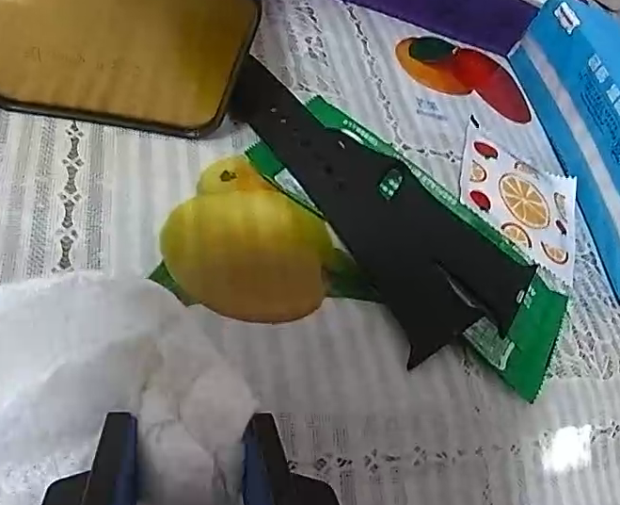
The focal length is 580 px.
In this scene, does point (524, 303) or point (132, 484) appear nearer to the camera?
point (132, 484)

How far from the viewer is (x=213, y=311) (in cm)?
15.6

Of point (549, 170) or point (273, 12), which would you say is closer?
point (273, 12)

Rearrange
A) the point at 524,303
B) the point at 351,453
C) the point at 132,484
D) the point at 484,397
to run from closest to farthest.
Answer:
the point at 132,484, the point at 351,453, the point at 484,397, the point at 524,303

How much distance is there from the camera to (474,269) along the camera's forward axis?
191 millimetres

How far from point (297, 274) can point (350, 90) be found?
9.9 centimetres

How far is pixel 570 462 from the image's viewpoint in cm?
17.8

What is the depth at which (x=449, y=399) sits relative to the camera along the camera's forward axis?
171 millimetres

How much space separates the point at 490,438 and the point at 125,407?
4.60 inches

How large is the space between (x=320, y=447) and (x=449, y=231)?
0.286 ft

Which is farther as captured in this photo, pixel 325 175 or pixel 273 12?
pixel 273 12

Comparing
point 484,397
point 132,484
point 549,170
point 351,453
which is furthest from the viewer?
point 549,170

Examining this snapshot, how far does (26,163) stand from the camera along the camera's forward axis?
159mm

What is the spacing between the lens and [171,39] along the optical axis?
154mm

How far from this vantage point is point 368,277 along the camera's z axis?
183 millimetres

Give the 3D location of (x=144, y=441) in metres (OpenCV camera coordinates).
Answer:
(-0.031, 0.036, 0.104)

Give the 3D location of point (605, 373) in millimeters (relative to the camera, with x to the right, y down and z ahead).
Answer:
(120, 45, 207)

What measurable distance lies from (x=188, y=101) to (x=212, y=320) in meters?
0.071

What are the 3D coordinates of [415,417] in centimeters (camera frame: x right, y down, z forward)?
(3.2, 4.7, 16.3)

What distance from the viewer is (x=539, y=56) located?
28.7 centimetres

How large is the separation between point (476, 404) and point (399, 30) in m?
0.192

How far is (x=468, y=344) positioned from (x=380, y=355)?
3.4 centimetres

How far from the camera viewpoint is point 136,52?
157mm
